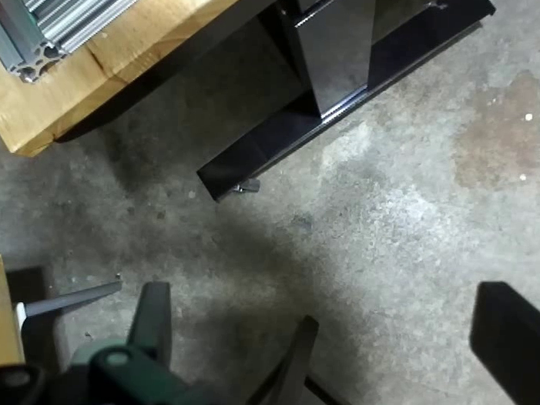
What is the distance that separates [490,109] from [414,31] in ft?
0.80

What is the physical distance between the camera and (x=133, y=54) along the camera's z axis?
0.43 metres

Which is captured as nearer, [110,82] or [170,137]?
[110,82]

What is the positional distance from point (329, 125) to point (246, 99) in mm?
212

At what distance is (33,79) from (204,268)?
3.030 feet

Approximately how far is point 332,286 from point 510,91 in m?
0.54

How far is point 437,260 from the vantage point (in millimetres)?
1213

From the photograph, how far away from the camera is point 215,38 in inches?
19.18

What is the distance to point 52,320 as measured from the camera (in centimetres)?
138.2

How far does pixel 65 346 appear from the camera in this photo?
4.504ft

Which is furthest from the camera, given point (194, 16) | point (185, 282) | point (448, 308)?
point (185, 282)

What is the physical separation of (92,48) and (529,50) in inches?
41.01

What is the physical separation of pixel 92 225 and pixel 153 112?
32.1 cm

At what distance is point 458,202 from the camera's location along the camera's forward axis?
1.22 metres

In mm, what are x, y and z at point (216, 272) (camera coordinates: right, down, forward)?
(-128, 164, 1315)

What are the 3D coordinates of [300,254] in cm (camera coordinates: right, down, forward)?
(6.7, 11.8, 127.6)

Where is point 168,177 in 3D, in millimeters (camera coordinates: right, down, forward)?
(-245, -60, 1345)

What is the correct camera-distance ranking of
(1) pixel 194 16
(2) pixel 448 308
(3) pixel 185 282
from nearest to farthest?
(1) pixel 194 16 < (2) pixel 448 308 < (3) pixel 185 282

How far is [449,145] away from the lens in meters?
1.23

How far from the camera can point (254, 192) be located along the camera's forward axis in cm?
130.4

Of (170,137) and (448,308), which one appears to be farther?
(170,137)

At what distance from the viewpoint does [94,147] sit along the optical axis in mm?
1377
